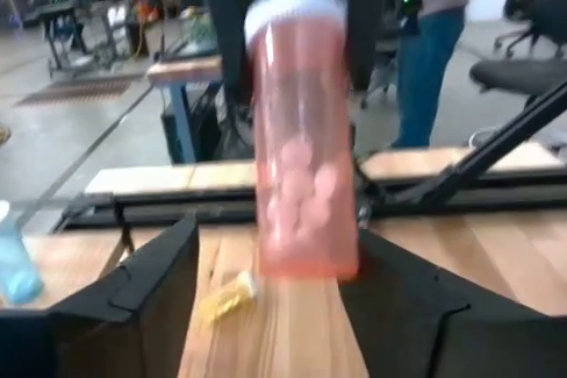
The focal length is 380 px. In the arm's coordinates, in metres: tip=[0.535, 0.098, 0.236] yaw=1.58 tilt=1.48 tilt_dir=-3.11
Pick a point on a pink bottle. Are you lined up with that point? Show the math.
Pink bottle: at (304, 157)
Spot straight below the gripper: (273, 237)
Error right in the picture ≈ 0.011 m
Error up in the picture ≈ -0.002 m
Picture right, in the arm's axes = (cos(yaw), sin(yaw)) = (cos(1.58), sin(1.58)) = (-0.009, 1.000)
Picture up, in the arm's axes = (-sin(yaw), cos(yaw)) = (-1.000, -0.009)
Move = error right · picture right + error up · picture up = 0.011 · (-0.009, 1.000) + (-0.002) · (-1.000, -0.009) = (0.002, 0.011) m
Target = tip + move = (0.535, 0.098) + (0.002, 0.011) = (0.537, 0.109) m
Distance to move = √(0.002² + 0.011²) = 0.011 m
Lined up (within 0.02 m)? 0.011 < 0.02, so yes
